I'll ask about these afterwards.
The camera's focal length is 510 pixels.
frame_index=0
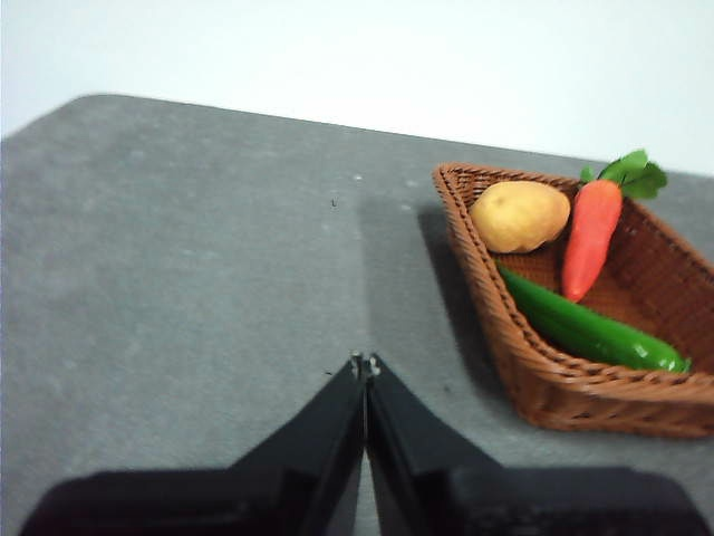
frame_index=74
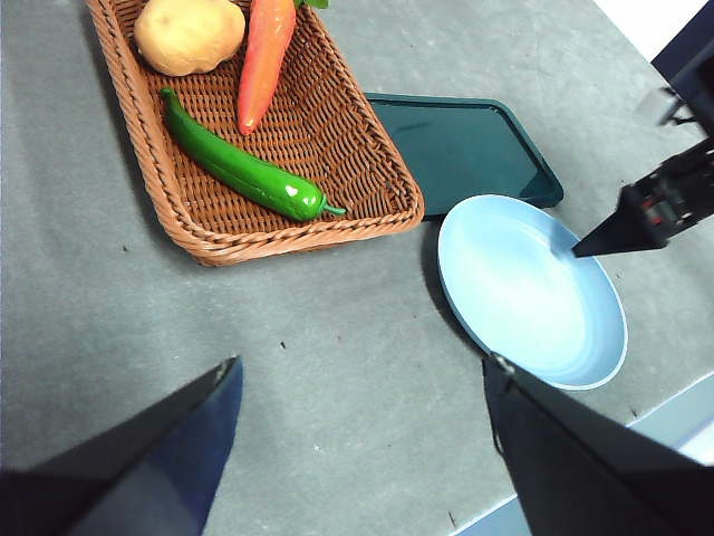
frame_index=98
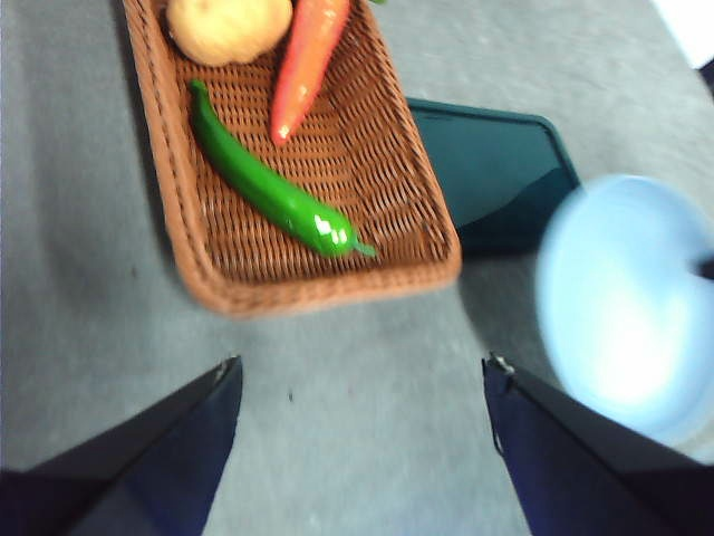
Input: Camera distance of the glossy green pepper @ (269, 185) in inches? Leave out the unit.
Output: 13.2
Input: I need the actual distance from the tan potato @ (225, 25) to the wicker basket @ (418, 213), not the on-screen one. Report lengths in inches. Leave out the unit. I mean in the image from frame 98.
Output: 7.2
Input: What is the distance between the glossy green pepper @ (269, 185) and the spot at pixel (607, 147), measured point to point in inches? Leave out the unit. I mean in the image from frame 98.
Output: 19.2
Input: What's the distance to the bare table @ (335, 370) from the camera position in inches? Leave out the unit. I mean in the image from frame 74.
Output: 13.8
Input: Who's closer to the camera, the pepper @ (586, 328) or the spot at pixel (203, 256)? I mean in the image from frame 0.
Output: pepper @ (586, 328)
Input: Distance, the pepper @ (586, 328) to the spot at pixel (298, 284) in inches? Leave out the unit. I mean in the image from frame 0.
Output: 7.7
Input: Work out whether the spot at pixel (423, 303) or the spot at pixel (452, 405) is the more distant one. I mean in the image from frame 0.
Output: spot at pixel (423, 303)
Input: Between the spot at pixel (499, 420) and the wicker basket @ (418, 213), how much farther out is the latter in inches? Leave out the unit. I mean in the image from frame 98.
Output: 9.7
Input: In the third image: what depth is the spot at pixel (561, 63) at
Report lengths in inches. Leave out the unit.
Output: 26.5
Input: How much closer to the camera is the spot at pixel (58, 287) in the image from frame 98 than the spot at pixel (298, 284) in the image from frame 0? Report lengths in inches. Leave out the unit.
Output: 3.3
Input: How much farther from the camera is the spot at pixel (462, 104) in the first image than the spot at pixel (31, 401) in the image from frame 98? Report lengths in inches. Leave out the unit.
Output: 18.3
